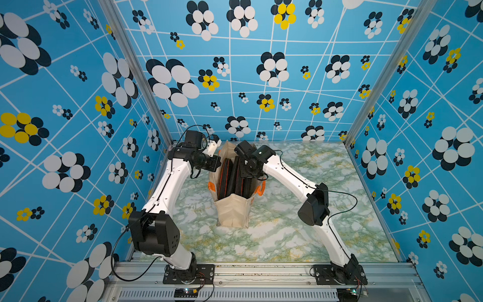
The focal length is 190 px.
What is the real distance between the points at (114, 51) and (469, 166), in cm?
133.3
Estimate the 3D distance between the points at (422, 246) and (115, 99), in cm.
137.6
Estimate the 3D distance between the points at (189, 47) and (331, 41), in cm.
63.2
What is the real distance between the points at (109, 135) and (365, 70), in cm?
118.6
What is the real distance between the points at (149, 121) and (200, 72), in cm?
40.5
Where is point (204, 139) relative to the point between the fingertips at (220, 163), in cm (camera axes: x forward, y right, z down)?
-15.1, -3.9, -9.5
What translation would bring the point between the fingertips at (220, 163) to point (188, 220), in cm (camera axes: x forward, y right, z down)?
6.5, -16.4, 27.6
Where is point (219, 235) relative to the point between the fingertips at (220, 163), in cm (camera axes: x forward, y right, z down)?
1.8, -0.6, 32.9
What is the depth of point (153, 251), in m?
0.456
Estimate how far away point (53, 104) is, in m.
0.525
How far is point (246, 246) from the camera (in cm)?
82.7
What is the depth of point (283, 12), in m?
0.736
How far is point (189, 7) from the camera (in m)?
0.724
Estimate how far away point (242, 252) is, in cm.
81.1
